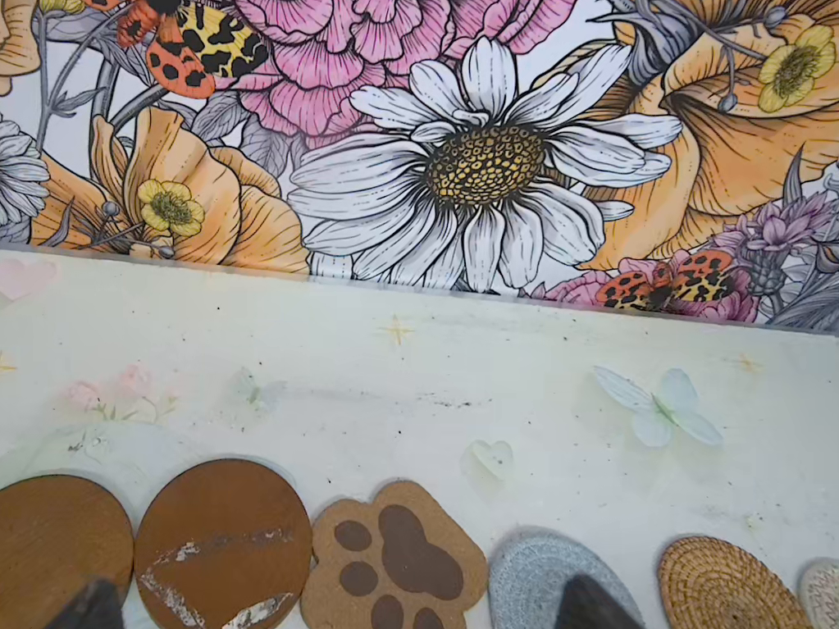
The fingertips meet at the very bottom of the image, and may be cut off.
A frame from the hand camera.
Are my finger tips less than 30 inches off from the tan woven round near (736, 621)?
yep
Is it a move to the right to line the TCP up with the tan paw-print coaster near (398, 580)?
yep
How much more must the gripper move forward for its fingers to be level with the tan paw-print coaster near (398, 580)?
Counting only the direction the gripper points, the tan paw-print coaster near (398, 580) is ahead of the jaw tips by 7.1 inches.
